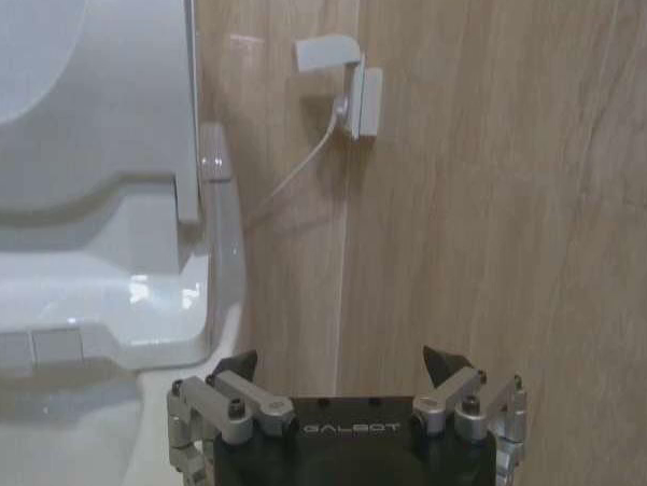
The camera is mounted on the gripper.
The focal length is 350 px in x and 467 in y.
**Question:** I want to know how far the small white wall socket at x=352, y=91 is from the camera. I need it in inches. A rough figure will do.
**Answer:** about 24 inches

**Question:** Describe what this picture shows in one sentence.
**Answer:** A black and silver robot gripper marked GALBOT is in front of a wood-look wall, with a white toilet on the left and a white wall socket with its cover raised and a cord coming from it.

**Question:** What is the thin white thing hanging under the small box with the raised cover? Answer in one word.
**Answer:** Cord

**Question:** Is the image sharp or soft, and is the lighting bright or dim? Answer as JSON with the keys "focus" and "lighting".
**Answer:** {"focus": "soft", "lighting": "dim"}

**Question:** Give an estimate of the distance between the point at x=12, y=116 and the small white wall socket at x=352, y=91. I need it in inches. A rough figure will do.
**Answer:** about 18 inches

